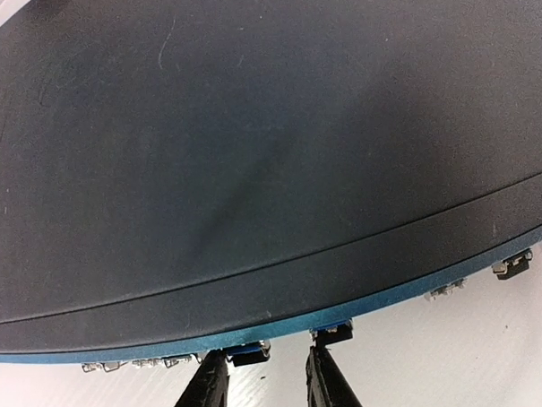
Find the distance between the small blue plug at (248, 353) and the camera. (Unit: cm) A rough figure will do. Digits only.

9

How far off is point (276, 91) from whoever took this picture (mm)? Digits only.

98

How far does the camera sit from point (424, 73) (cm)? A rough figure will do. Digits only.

9

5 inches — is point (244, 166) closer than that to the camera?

Yes.

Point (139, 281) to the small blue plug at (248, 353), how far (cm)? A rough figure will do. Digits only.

4

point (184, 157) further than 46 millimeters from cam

Yes.

